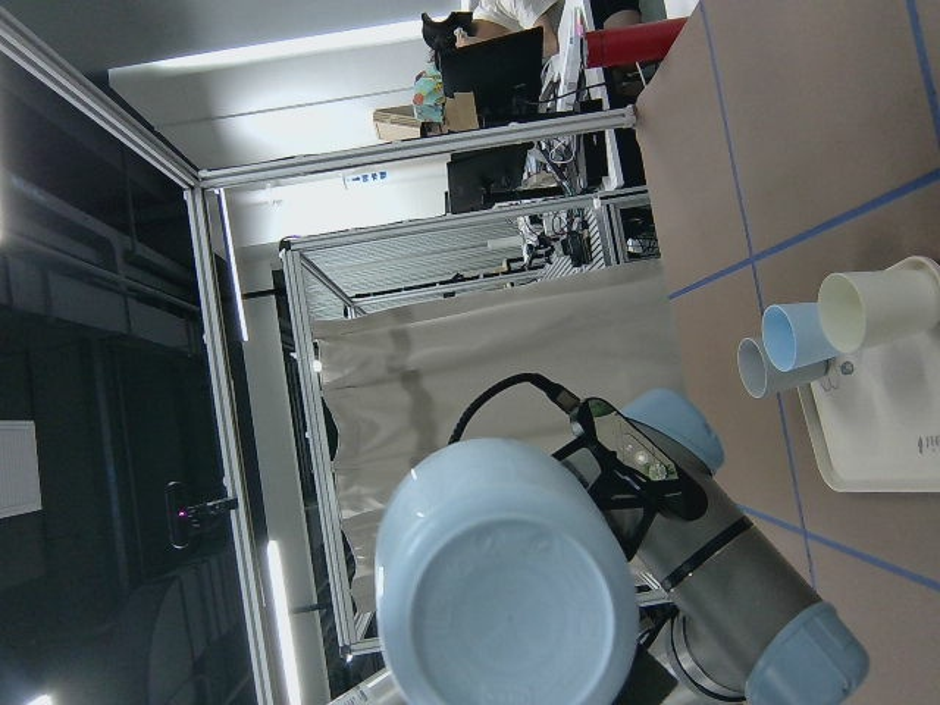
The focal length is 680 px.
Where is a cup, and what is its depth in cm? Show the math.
Position in the image: (870, 309)
Edges: (875, 272), (889, 341)
Apparent size = √((889 − 875)² + (341 − 272)²) = 70 px
Actual size ≈ 6.4 cm
Depth = focal length × actual size / apparent size = 680 × 6.4 / 70 = 62.2 cm
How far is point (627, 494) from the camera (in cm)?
46.2
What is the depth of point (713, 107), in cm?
103.7
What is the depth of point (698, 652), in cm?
52.0
